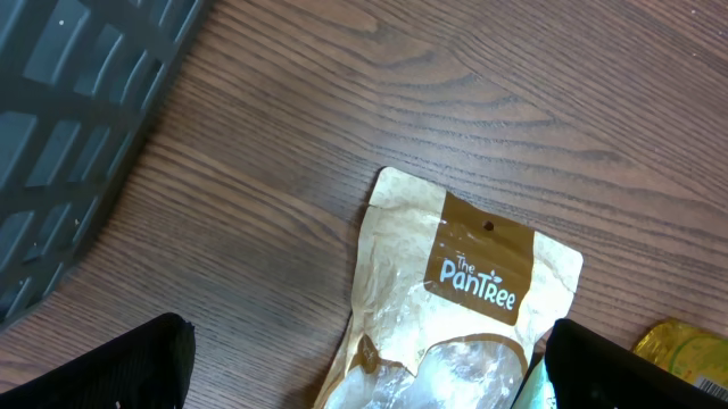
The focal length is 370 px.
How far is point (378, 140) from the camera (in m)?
0.23
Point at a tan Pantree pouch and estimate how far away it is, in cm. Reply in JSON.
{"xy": [466, 278], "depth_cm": 21.4}
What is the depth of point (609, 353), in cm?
7.3
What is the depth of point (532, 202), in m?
0.25
